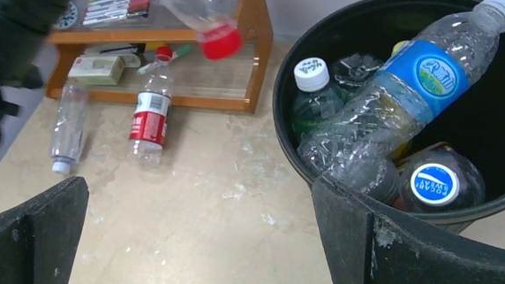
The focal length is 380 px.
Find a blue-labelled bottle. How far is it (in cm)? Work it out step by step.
Pixel: (441, 61)
Edges: (388, 60), (439, 112)
Size in the image = √((439 − 388)² + (112 − 60)²) = 73 px
Real size ≈ 6.0 cm
Depth = focal length × real size / size in the image = 380 × 6.0 / 73 = 31.2 cm
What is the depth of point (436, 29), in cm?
32.1
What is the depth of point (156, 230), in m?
0.64
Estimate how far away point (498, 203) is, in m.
0.27
